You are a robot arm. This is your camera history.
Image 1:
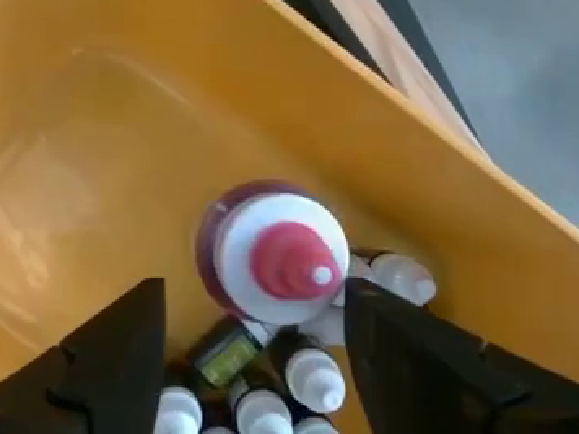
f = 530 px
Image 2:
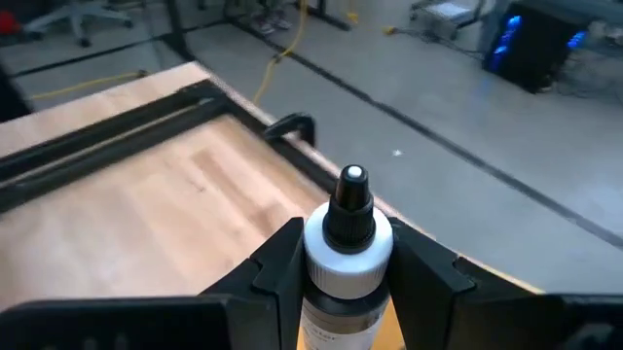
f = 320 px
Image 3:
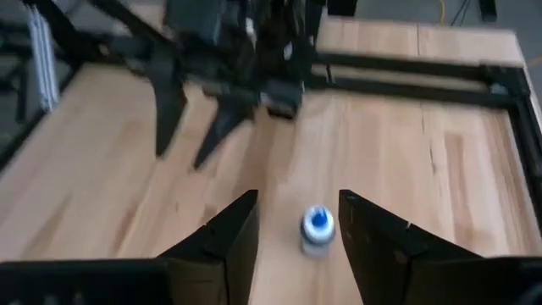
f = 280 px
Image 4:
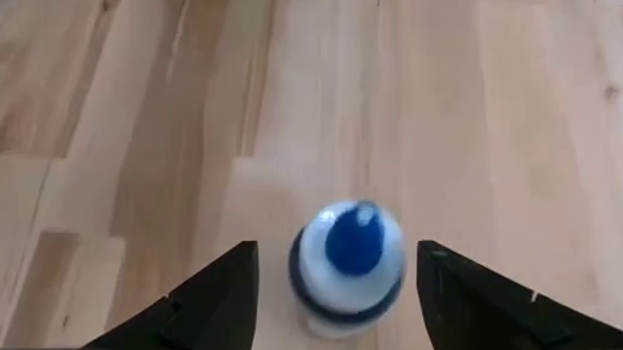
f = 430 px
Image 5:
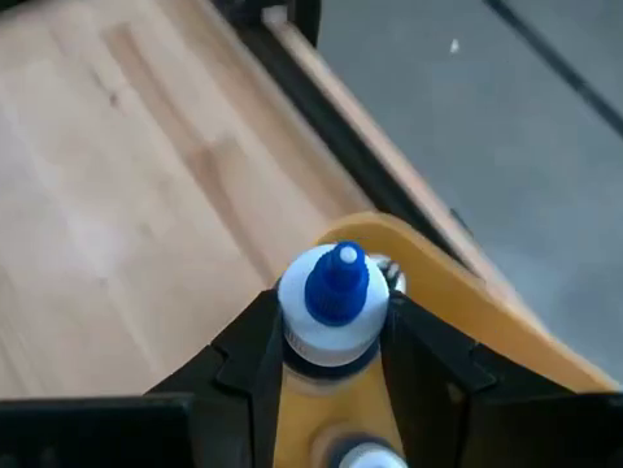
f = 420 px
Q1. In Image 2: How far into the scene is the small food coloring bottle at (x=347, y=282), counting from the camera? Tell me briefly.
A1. The camera is 0.089 m from the small food coloring bottle at (x=347, y=282).

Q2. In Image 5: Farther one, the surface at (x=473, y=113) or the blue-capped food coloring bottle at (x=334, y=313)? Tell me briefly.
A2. Looks like the surface at (x=473, y=113).

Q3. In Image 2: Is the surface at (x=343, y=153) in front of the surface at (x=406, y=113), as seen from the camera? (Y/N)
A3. Y

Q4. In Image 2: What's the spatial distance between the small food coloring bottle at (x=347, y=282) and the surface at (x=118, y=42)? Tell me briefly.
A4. Roughly 2.977 m.

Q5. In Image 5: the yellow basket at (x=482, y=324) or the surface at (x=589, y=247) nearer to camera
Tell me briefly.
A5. the yellow basket at (x=482, y=324)

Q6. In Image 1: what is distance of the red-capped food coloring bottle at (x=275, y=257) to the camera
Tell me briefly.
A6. About 0.101 m from the camera.

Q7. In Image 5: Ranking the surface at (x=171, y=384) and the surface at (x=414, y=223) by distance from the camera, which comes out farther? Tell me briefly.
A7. The surface at (x=414, y=223) is the more distant one.

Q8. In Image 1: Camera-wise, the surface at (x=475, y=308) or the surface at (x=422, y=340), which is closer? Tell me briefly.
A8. That would be the surface at (x=422, y=340).

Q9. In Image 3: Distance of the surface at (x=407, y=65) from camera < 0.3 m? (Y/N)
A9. N

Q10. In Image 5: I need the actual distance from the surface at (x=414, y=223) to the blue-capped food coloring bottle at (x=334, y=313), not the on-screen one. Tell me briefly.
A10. roughly 0.214 m

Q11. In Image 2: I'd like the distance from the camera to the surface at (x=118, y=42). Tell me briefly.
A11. That's 2.411 m.

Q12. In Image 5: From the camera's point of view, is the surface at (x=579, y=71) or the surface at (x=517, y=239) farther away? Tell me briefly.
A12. The surface at (x=579, y=71), by depth.

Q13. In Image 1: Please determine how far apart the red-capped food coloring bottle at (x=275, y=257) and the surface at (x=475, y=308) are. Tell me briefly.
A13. Just about 0.120 m.

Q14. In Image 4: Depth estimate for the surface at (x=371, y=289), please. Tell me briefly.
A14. 0.109 m.

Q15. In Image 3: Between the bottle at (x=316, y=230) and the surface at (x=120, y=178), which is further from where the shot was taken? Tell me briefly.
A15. The surface at (x=120, y=178) is farther.

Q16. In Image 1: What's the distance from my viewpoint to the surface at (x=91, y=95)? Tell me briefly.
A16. Roughly 0.187 m.

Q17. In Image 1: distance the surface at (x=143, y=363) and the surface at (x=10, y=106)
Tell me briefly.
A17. Estimated: 0.136 m.

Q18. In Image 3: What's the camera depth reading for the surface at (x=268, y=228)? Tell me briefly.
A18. About 0.342 m.

